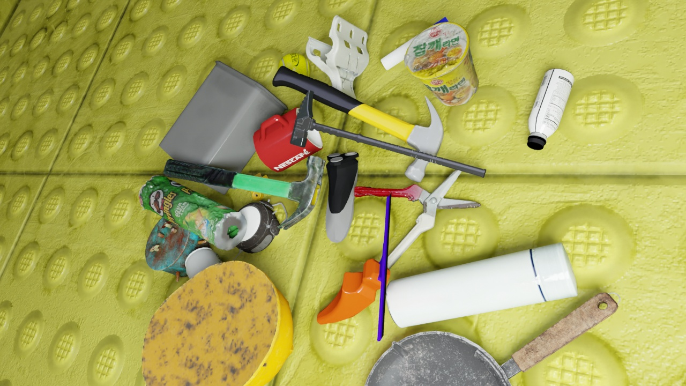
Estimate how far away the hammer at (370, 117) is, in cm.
82.2
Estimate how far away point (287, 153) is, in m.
0.850
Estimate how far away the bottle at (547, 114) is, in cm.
68.8
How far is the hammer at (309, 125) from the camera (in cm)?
76.5
